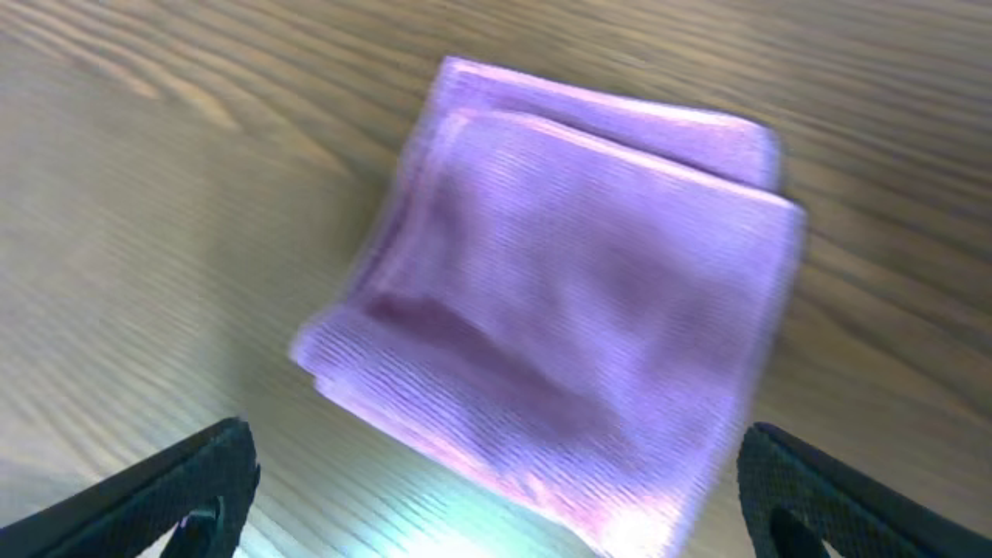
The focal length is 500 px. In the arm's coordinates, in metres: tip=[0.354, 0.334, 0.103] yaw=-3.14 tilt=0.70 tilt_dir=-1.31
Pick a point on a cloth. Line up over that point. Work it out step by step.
Cloth: pixel (543, 338)
Where the gripper would land: (541, 435)
Offset right in the image ~ -0.001 m
Offset up in the image ~ 0.034 m
Image right, in the arm's axes = (cos(yaw), sin(yaw)) = (cos(-3.14), sin(-3.14)) = (-1.000, -0.002)
Image up, in the arm's axes = (-sin(yaw), cos(yaw)) = (0.002, -1.000)
Move = offset right * image right + offset up * image up = -0.001 * (-1.000, -0.002) + 0.034 * (0.002, -1.000) = (0.001, -0.034) m
New position = tip + move = (0.354, 0.334) + (0.001, -0.034) = (0.355, 0.300) m
Distance to move = sqrt(0.001**2 + (-0.034)**2) = 0.034 m
Lined up to begin with (within 0.02 m)? 0.034 >= 0.02, so no
